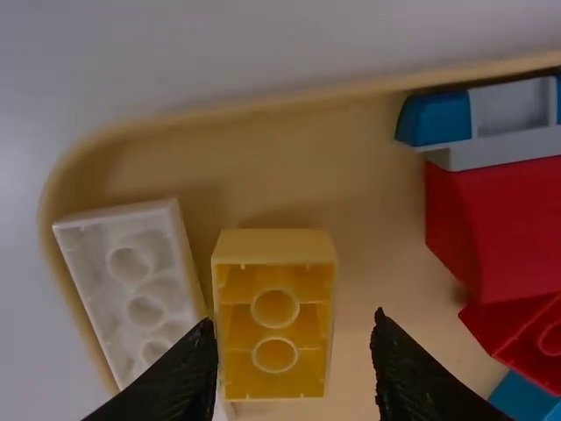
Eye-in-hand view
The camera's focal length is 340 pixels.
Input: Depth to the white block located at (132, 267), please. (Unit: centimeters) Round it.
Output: 10 cm
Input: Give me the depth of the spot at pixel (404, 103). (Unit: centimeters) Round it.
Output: 10 cm
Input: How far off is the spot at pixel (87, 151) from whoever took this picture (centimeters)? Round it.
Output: 9 cm
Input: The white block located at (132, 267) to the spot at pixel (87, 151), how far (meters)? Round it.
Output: 0.04 m
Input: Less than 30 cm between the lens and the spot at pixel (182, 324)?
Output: yes
